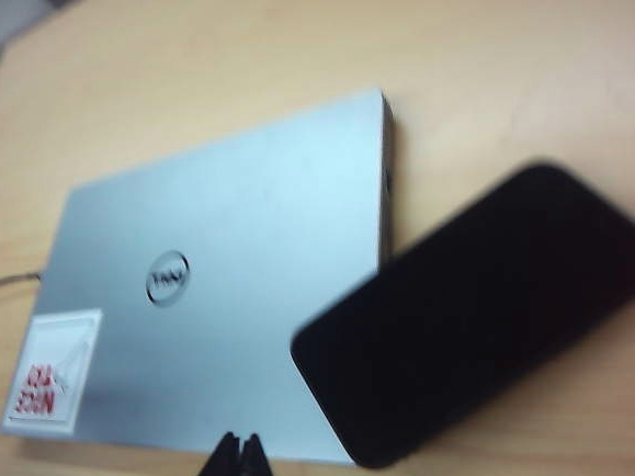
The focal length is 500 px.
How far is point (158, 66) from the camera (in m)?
0.529
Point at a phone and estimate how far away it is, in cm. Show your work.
Location: (471, 313)
Edge pixels: (422, 239), (520, 379)
Size in pixels = sqrt((520 - 422)**2 + (379 - 239)**2) = 171 px
Actual size ~ 8.0 cm
Depth = focal length * actual size / size in pixels = 500 * 8.0 / 171 = 23.4 cm
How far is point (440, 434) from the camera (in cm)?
23.7
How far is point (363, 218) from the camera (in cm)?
28.5
